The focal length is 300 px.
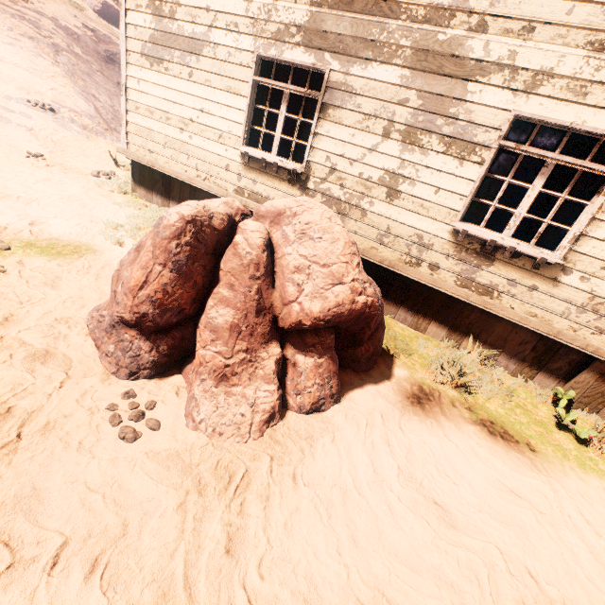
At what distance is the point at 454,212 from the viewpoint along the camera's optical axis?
14.6 ft

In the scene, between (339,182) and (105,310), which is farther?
(339,182)

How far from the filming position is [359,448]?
2.93 m

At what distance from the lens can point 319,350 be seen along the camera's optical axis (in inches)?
128

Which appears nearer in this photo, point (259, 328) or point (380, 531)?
point (380, 531)

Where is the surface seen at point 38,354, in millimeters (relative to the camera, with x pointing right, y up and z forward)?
(-2526, -502, 2893)

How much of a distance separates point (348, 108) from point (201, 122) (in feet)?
9.83

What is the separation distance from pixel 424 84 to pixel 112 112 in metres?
15.5

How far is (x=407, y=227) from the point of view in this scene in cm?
481

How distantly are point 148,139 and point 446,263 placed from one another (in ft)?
21.8

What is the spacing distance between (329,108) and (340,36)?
90 cm

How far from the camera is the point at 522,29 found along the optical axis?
3.55m

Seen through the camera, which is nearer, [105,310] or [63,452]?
[63,452]

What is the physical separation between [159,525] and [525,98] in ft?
18.7

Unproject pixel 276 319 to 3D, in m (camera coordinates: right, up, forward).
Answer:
(-0.27, -0.18, 3.18)

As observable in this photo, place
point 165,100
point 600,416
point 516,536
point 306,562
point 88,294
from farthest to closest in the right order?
point 165,100 > point 600,416 > point 88,294 > point 516,536 > point 306,562

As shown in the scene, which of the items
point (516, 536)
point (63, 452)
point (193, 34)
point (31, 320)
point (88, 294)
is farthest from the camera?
point (193, 34)

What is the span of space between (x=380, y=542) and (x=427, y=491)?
0.74m

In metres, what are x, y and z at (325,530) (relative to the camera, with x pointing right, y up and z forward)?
(0.17, -1.69, 2.23)

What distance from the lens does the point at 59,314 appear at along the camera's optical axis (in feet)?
11.1

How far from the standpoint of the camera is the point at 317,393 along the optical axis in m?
3.17

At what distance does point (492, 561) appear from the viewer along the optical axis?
2379 millimetres

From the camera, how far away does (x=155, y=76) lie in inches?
239
